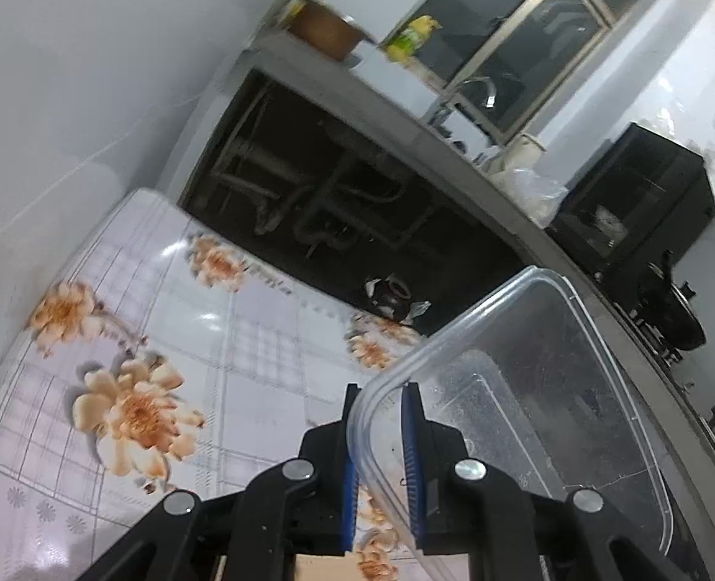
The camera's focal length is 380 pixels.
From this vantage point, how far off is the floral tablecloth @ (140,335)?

~13.2 inches

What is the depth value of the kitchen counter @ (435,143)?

~36.1 inches

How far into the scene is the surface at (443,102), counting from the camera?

~51.7 inches

